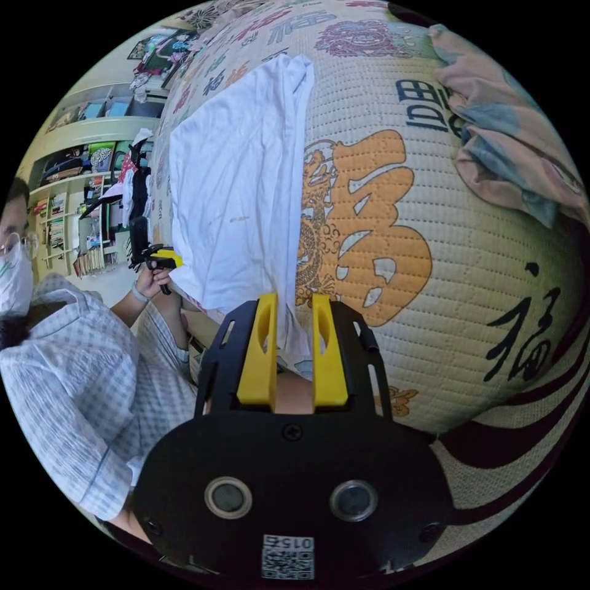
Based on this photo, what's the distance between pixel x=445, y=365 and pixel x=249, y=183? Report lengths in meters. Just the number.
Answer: 0.244
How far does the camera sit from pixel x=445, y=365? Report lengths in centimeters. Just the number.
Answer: 9.5
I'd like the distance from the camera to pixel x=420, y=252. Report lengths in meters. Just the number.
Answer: 0.092
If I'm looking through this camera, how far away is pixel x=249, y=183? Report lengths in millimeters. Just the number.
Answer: 155
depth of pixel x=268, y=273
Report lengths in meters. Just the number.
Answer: 0.173
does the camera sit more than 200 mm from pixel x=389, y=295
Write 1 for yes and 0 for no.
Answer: 0
